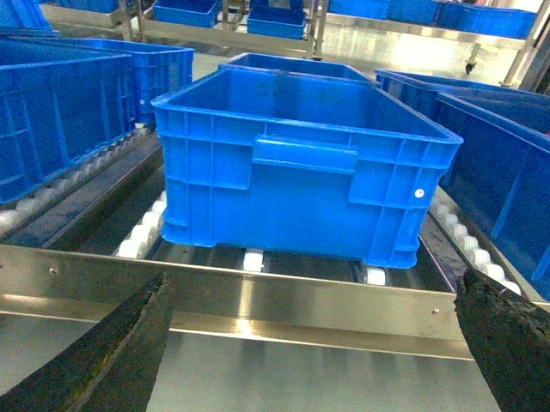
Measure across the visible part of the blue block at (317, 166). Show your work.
Real size ≈ 29.0 cm
Opposite edges: (164, 150), (438, 180)
Size in pixels = √((438 − 164)² + (180 − 150)²) = 276 px
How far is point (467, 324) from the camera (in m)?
0.09
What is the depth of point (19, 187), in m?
0.46
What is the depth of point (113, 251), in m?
0.41
